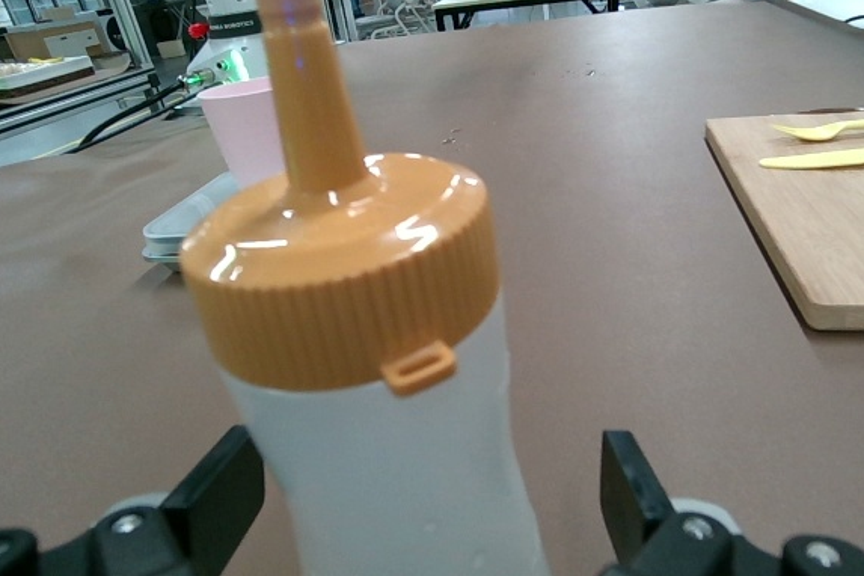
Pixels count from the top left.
What's the forward offset of the pink cup located at (238, 109) from the fingertips along the tool axis (millimetres)? ~271 millimeters
How far away from the viewer does the bottle located at (343, 279) sit (millimetres)? ~74 millimeters
According to the camera on the gripper, do we move up or down to point at the pink cup located at (238, 109)? up
In the picture from the camera on the wrist, what's the up/down difference between the bottle located at (343, 279) and the gripper's direction line (millimetres)? 63 millimeters up
From the wrist camera view, is the pink cup located at (238, 109) on the gripper's left side? Answer yes or no. yes
